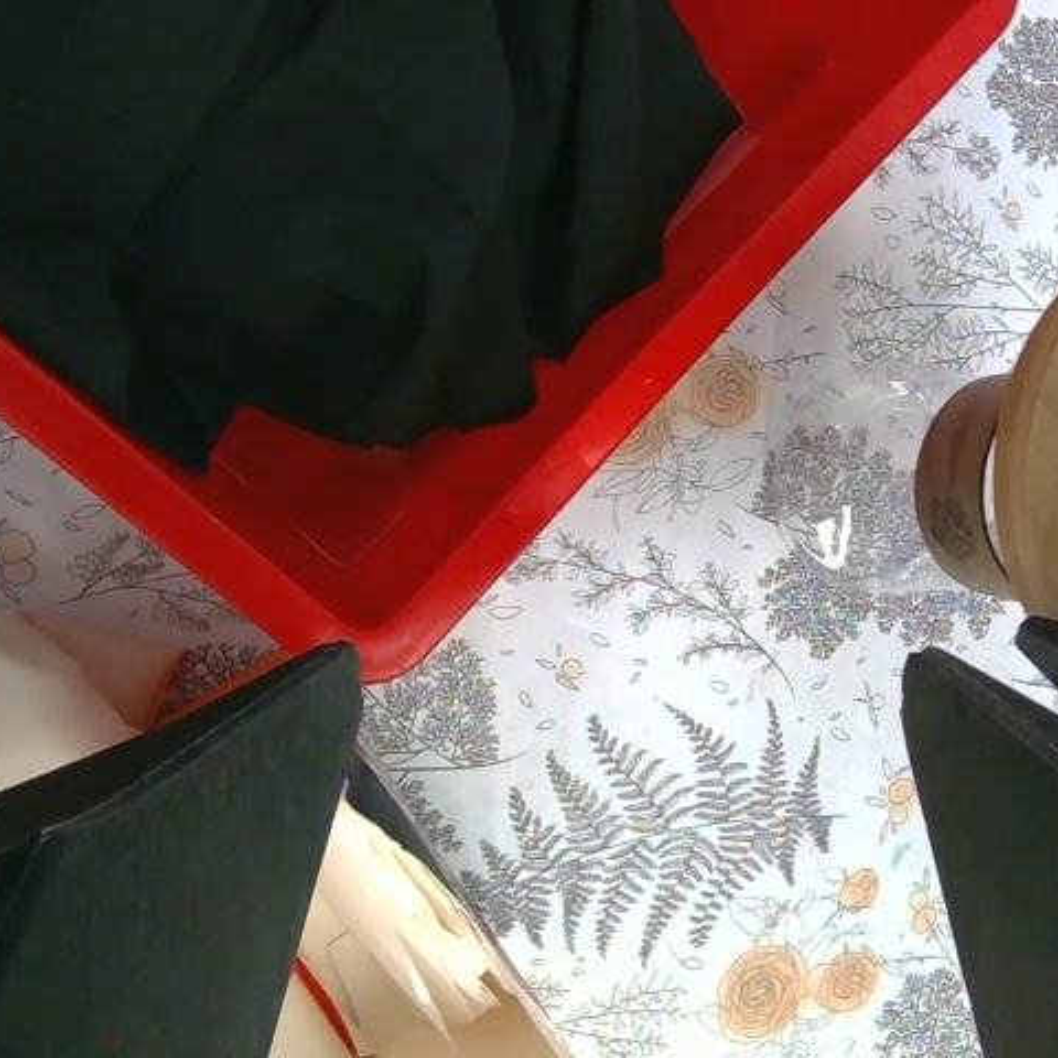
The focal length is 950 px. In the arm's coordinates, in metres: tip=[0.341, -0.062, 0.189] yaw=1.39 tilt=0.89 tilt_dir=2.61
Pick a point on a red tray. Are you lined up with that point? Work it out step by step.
Red tray: at (351, 541)
Going straight down, the gripper lands at: (483, 591)
Error right in the image ≈ -0.025 m
Error up in the image ≈ 0.010 m
Image right, in the arm's axes = (cos(yaw), sin(yaw)) = (cos(1.39), sin(1.39)) = (0.180, 0.984)
Image up, in the arm's axes = (-sin(yaw), cos(yaw)) = (-0.984, 0.180)
Move = error right × image right + error up × image up = -0.025 × (0.180, 0.984) + 0.010 × (-0.984, 0.180) = (-0.014, -0.023) m
Goal = tip + move = (0.341, -0.062) + (-0.014, -0.023) = (0.327, -0.085) m
Length of the move = √((-0.014)² + (-0.023)²) = 0.027 m
Lined up (within 0.02 m)? 0.027 ≥ 0.02, so no
